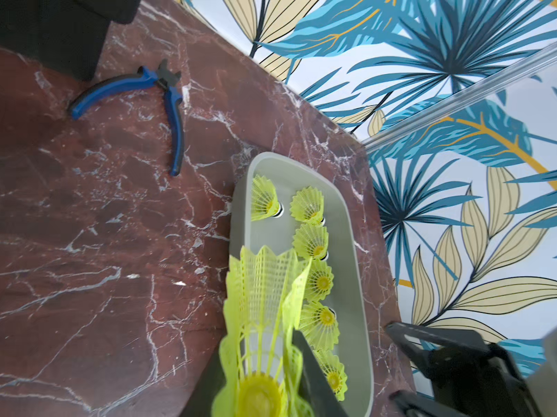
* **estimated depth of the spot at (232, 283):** 3.6 inches
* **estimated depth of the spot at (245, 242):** 10.3 inches
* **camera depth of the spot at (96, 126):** 9.2 inches
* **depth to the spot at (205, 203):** 12.2 inches
